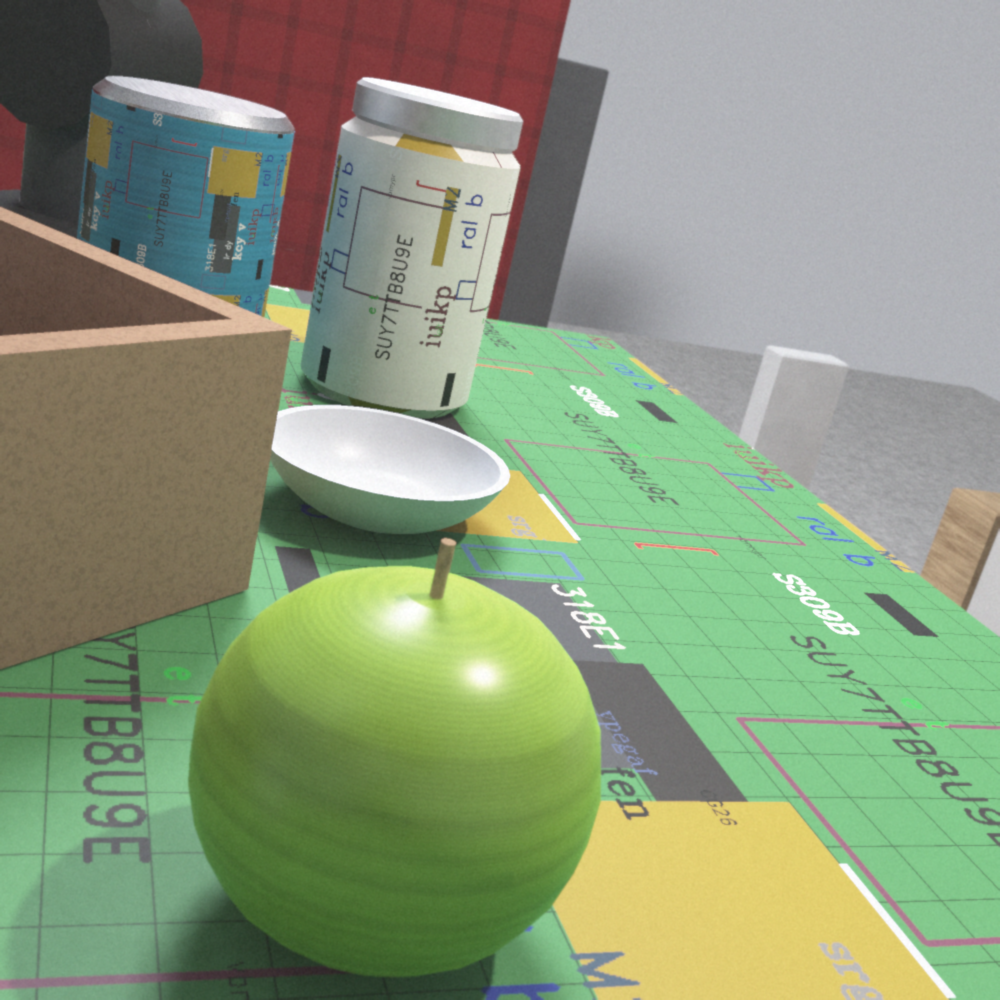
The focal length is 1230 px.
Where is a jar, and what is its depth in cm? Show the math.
Location: (410, 249)
Endpoints: (323, 234), (496, 269)
Apparent size = √((496 - 323)² + (269 - 234)²) = 177 px
Physical size ≈ 7.3 cm
Distance from the camera = focal length · physical size / apparent size = 1230 · 7.3 / 177 = 50.7 cm
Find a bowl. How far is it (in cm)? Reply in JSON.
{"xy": [384, 466], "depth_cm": 44.1}
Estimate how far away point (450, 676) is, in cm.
19.2
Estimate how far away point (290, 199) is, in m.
0.910
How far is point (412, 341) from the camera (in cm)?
50.2
